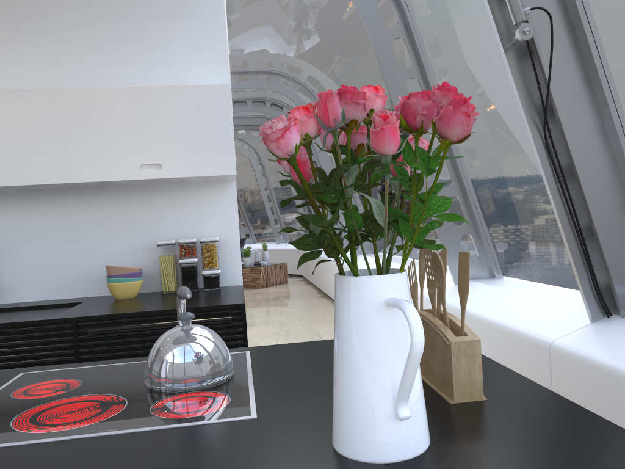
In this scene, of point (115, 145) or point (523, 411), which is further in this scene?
point (115, 145)

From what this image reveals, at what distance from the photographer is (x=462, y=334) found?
110 centimetres

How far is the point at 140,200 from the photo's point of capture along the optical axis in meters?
3.33

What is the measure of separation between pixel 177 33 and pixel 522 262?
2.61 m

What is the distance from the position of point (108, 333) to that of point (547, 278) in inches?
98.0

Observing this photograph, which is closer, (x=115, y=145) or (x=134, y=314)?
(x=134, y=314)

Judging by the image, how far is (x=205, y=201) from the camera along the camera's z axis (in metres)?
3.39

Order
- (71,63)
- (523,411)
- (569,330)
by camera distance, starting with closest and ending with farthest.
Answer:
(523,411)
(569,330)
(71,63)

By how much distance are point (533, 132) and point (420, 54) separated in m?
1.67

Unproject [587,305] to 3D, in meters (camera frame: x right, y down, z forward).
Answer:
(1.22, 0.31, 2.39)

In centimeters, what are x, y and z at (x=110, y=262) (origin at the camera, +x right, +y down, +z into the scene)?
(-124, 17, 331)

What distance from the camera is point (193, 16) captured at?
336cm

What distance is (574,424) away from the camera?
3.05 feet

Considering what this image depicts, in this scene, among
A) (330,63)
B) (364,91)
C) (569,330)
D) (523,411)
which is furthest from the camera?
(330,63)

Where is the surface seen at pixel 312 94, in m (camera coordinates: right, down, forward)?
(0.00, -1.87, 7.23)

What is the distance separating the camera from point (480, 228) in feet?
12.7

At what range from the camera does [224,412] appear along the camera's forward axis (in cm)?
109

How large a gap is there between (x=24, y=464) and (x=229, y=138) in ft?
7.69

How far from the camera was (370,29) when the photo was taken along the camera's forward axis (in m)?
3.80

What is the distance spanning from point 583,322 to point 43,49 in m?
3.30

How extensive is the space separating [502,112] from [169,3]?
2.11 m

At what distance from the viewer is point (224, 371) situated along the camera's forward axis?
132cm

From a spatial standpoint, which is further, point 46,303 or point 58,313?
point 46,303
